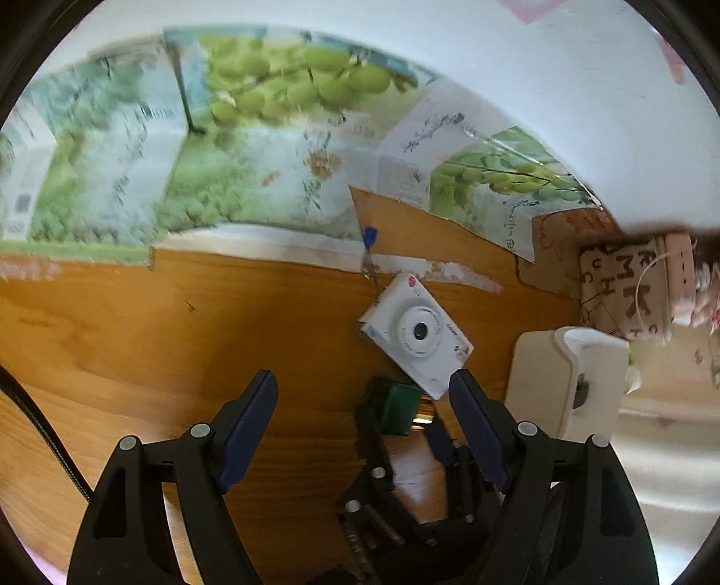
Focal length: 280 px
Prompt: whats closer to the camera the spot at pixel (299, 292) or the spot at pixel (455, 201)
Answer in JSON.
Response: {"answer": "spot at pixel (299, 292)"}

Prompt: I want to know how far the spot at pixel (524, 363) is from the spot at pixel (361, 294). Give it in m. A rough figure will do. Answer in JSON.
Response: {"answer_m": 0.18}

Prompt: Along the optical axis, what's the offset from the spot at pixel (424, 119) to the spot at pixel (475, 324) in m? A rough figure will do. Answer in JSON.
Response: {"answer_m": 0.09}

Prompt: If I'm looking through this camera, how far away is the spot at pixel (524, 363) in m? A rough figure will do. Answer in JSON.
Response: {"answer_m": 0.24}

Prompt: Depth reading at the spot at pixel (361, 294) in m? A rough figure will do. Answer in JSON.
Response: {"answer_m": 0.20}

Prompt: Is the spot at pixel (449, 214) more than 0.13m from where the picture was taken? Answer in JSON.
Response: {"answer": true}

